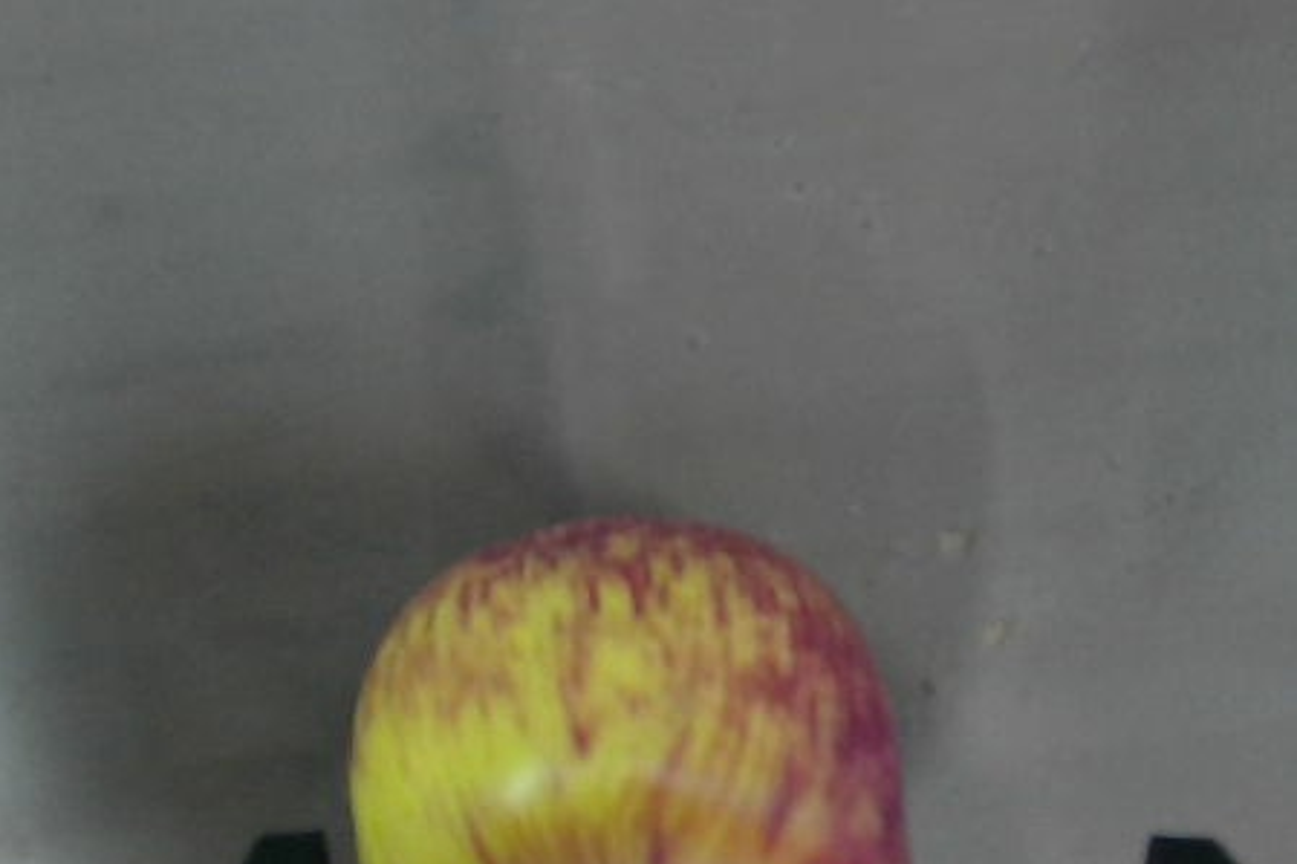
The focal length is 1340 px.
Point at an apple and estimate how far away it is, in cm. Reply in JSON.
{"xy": [631, 796], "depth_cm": 13.4}
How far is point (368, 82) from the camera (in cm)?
18.4
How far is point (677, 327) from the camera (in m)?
0.19
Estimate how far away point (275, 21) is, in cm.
18.3
